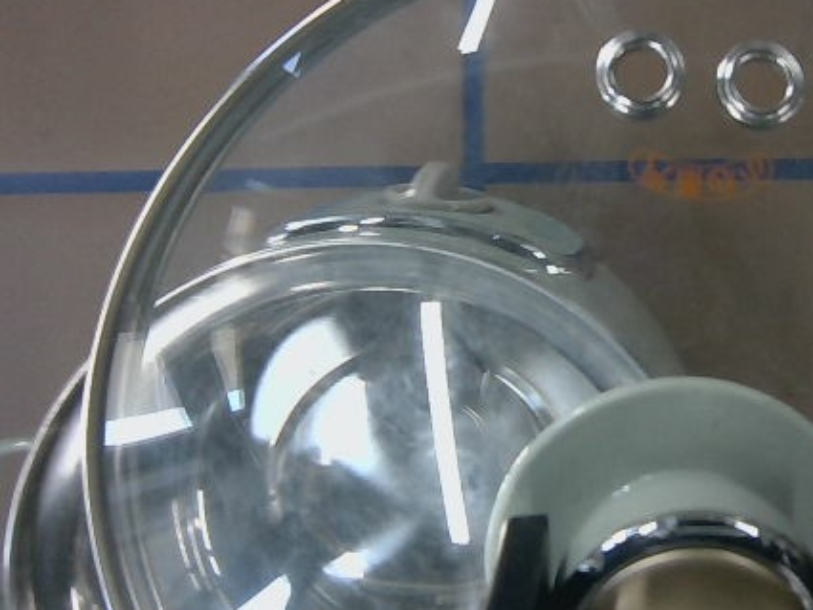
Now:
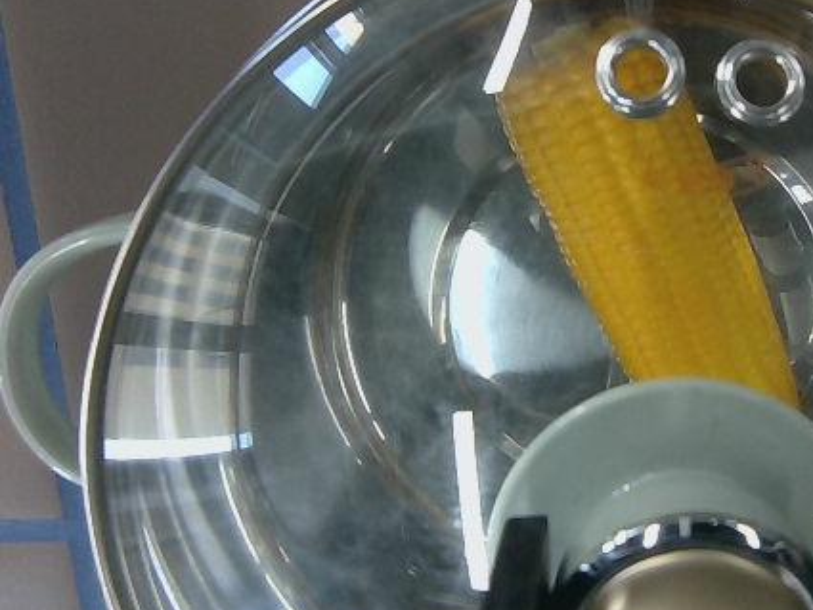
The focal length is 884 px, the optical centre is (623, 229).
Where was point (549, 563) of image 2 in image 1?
moved
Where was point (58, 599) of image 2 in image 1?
out of view
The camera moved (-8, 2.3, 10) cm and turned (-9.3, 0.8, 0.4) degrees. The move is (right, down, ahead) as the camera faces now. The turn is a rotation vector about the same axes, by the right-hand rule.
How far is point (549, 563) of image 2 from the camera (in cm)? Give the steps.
Same point in image 1: it moved, so can't triangulate
Depth by eye ≈ 14.9 cm
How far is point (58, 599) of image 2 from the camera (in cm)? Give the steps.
Same point in image 1: out of view, so can't triangulate
Depth by eye ≈ 35.7 cm
